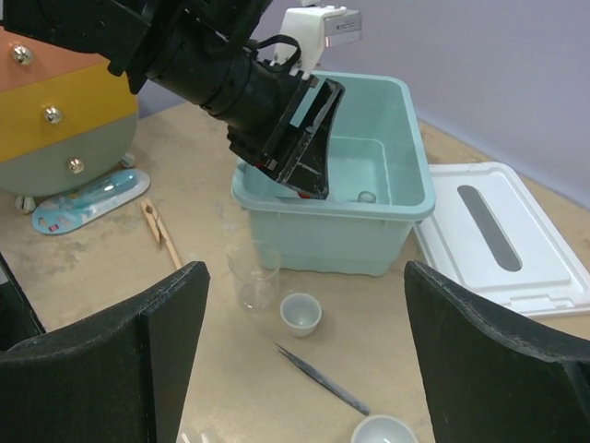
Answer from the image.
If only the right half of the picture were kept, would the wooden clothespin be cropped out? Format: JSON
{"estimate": "yes"}
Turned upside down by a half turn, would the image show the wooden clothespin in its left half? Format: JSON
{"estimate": "no"}
